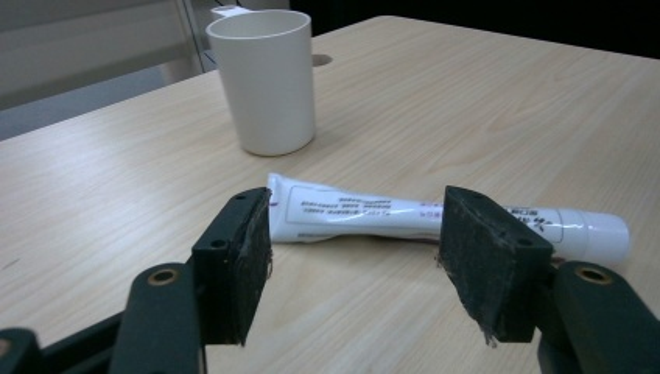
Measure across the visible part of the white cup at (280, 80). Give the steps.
Physical size ~ 6.8 cm
Endpoints: (223, 84), (313, 79)
Size in pixels = sqrt((313 - 223)**2 + (84 - 79)**2) = 90 px
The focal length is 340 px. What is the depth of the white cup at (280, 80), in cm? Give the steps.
Distance from the camera = focal length * physical size / size in pixels = 340 * 6.8 / 90 = 25.7 cm
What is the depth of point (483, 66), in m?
0.407
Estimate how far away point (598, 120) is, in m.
0.296
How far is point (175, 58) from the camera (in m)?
1.469
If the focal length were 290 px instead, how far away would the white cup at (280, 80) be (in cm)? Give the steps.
Distance from the camera = focal length * physical size / size in pixels = 290 * 6.8 / 90 = 21.9 cm
